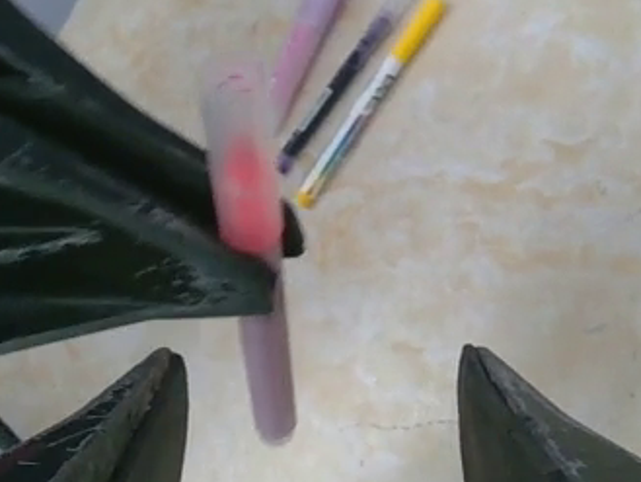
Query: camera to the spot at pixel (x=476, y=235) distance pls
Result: about 42.7cm
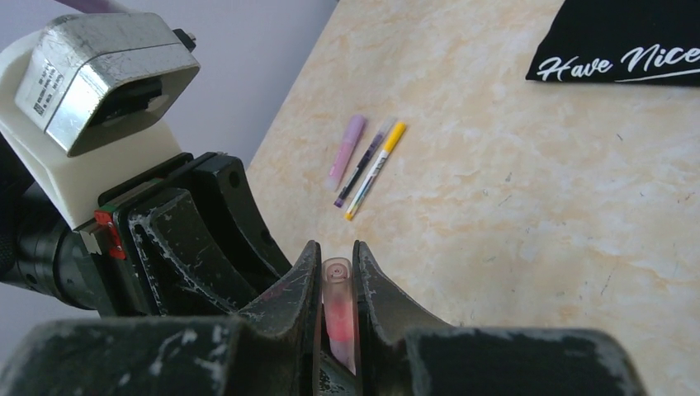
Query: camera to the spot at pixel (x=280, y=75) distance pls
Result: about 76.0cm
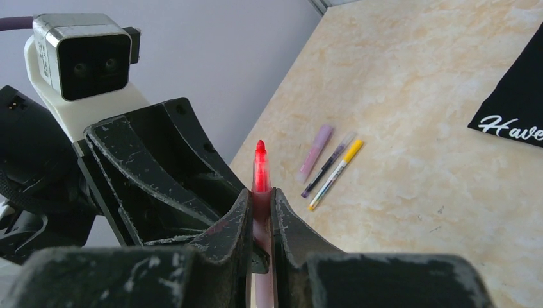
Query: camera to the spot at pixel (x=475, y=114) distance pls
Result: about 32.8cm
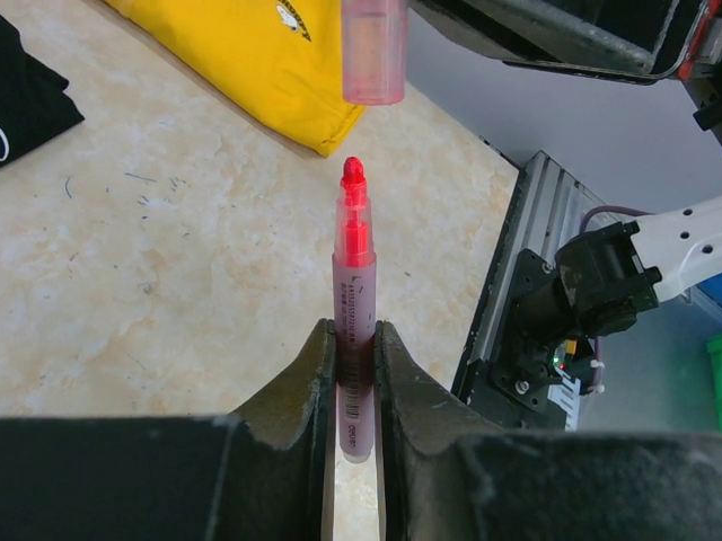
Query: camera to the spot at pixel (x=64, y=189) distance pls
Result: about 36.8cm
